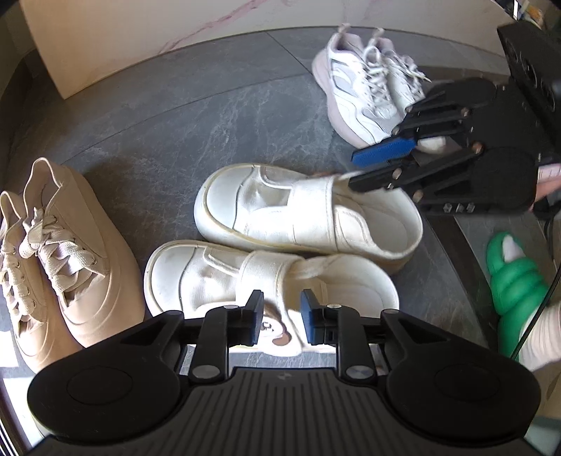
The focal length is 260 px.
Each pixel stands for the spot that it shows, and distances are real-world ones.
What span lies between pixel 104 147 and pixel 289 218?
12.20 inches

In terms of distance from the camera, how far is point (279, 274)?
186 mm

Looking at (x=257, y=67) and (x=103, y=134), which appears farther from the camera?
(x=257, y=67)

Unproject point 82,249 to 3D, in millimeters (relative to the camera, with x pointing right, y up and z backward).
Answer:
(-185, -15, -191)

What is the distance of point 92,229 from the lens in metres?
0.22

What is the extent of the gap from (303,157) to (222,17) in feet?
1.25

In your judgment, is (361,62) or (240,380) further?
(361,62)

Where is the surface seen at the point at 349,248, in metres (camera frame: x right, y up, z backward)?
(0.057, -0.014, -0.222)

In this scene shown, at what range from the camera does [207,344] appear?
0.07 m

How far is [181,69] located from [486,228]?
2.002 feet

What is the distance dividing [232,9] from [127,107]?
0.30 m

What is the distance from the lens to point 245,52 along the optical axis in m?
0.43

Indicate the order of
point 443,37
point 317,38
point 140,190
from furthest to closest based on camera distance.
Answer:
point 443,37 > point 317,38 > point 140,190

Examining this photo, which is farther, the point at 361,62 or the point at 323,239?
the point at 361,62

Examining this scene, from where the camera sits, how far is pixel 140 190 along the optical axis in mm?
296

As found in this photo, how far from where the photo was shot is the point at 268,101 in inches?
14.79

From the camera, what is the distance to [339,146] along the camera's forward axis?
1.173ft

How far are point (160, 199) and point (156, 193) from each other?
0.01 metres

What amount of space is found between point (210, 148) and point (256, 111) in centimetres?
9.6

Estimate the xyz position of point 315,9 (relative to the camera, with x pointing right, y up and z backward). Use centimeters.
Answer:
(7.8, 53.7, -45.7)

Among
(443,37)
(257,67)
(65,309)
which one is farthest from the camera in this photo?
(443,37)

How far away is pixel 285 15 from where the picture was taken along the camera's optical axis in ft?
1.48

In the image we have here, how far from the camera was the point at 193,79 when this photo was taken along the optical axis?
38.3 cm
